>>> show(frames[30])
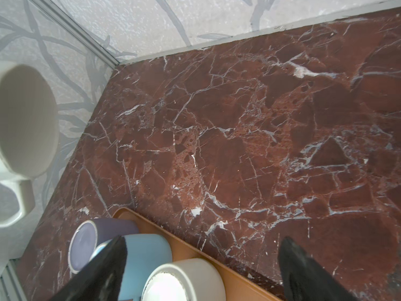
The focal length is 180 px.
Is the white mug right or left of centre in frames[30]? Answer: left
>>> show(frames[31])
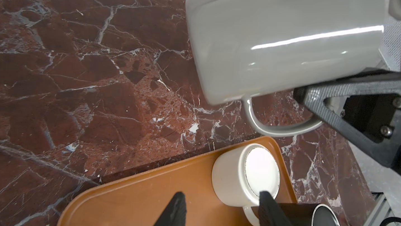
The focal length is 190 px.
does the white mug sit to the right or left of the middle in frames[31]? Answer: right
